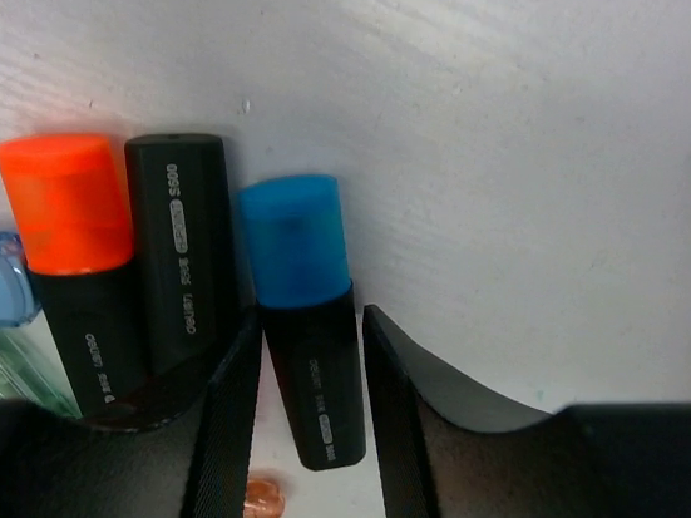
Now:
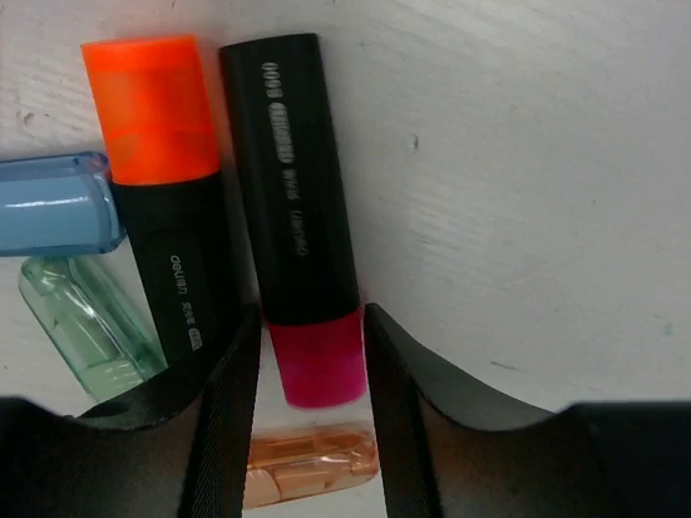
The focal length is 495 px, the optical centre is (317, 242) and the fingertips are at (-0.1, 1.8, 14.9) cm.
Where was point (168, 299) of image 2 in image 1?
[85, 370]
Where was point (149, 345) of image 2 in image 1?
[67, 405]
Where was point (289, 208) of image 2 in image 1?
[182, 292]
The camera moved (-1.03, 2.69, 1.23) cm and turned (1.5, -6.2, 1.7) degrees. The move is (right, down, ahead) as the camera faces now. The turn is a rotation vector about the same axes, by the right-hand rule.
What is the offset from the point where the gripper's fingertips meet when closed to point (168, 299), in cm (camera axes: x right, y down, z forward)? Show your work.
In image 1: (85, 370)
Lens distortion: small
Without the rotation = (85, 370) rotated by (-1.5, 6.2, -1.7) degrees = (150, 384)
Disparity in y = 384 - 299 = 85 px
Pixels from centre = 384 - 242 = 142 px
Depth = (focal length × move down - pixels from centre × move ahead) / disparity = (495 × 2.69 - 142 × 1.23) / 85 = (1331.55 - 174.66) / 85 = 1156.89 / 85 = 13.6 cm
Right of the camera = (x - centre x) × depth / focal length = (168 - 317) × 13.6 / 495 = -4.1 cm
Down from the camera = (y - centre y) × depth / focal length = (299 - 242) × 13.6 / 495 = 1.6 cm
From the fingertips = (right, down, depth) - fingertips = (-4.1, 1.6, 13.6) - (-0.1, 1.8, 14.9) = (-4.0, -0.2, -1.3) cm
If I closed now, would that point be between the fingertips? maybe
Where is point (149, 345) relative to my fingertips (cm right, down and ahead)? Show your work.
In image 1: (67, 405)
Lens distortion: small
Without the rotation = (67, 405) rotated by (-1.5, 6.2, -1.7) degrees = (134, 418)
Disparity in y = 418 - 345 = 73 px
Pixels from centre = 418 - 242 = 176 px
Depth = (focal length × move down - pixels from centre × move ahead) / disparity = (495 × 2.69 - 176 × 1.23) / 73 = (1331.55 - 216.48) / 73 = 1115.07 / 73 = 15.3 cm
Right of the camera = (x - centre x) × depth / focal length = (149 - 317) × 15.3 / 495 = -5.2 cm
Down from the camera = (y - centre y) × depth / focal length = (345 - 242) × 15.3 / 495 = 3.2 cm
From the fingertips = (right, down, depth) - fingertips = (-5.2, 3.2, 15.3) - (-0.1, 1.8, 14.9) = (-5.1, 1.4, 0.4) cm
If I closed now, would that point be between the fingertips? no
